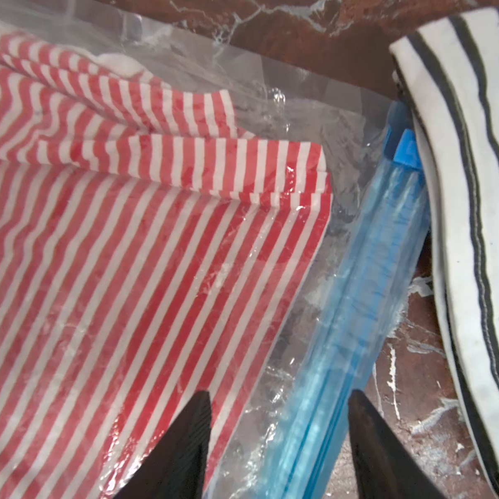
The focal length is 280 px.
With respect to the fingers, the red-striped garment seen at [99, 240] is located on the left.
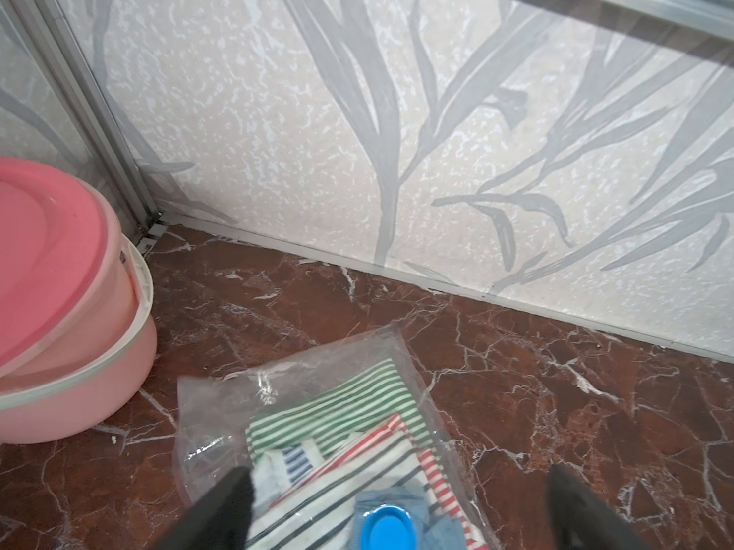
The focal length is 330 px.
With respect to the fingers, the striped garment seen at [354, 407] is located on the left.
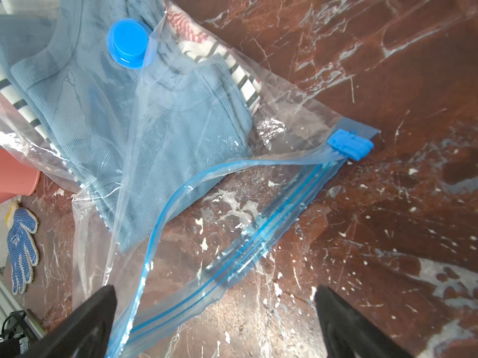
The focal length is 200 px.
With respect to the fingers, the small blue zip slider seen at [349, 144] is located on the right.
